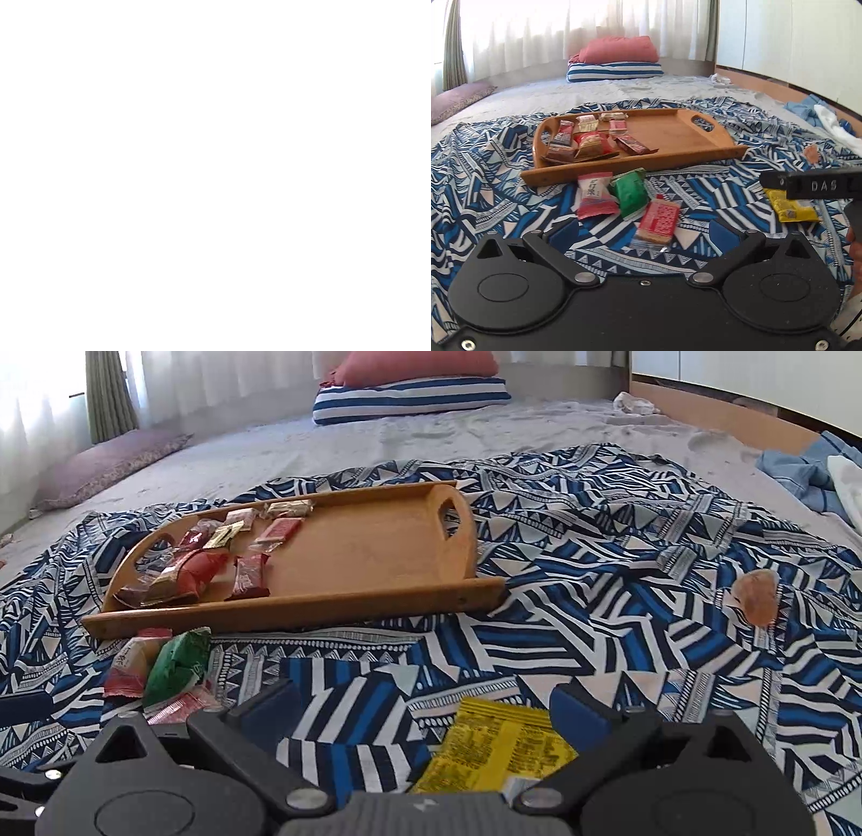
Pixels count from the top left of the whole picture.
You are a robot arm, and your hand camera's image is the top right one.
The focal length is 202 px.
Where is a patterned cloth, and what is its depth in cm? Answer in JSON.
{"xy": [700, 189], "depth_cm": 26.7}
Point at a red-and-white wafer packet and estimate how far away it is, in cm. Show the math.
Location: (658, 223)
Edge pixels: (642, 217), (676, 227)
Span in pixels = √((676 − 642)² + (227 − 217)²) = 35 px
Real span ≈ 3.7 cm
Distance from the camera = focal length × real span ÷ span in pixels = 202 × 3.7 ÷ 35 = 21.4 cm
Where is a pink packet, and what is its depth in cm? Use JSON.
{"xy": [595, 196], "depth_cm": 21.8}
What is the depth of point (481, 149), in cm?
33.9
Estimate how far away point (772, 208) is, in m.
0.230
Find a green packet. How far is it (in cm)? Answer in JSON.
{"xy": [631, 195], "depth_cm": 22.5}
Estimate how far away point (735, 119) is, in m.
0.515
